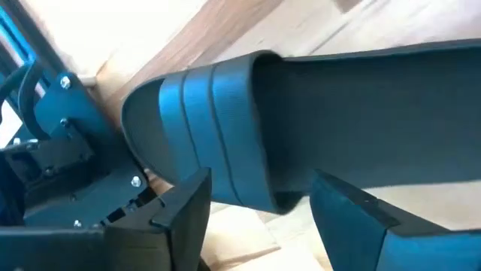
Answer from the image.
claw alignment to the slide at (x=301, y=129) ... right: 0.029 meters, then up: 0.006 meters
